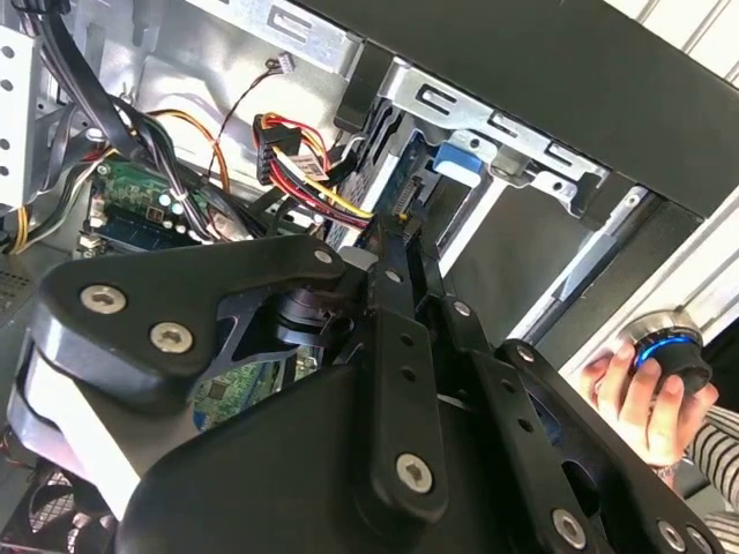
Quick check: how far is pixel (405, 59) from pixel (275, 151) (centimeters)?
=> Around 6.5 centimeters.
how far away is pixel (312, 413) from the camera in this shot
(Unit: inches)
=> Around 2.9 inches.
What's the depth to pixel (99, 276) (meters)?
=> Around 0.073 meters.
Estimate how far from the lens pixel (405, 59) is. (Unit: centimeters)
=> Around 12.8 centimeters.
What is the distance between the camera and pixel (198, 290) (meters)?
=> Around 0.081 meters.
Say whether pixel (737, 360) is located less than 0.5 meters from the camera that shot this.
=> No.
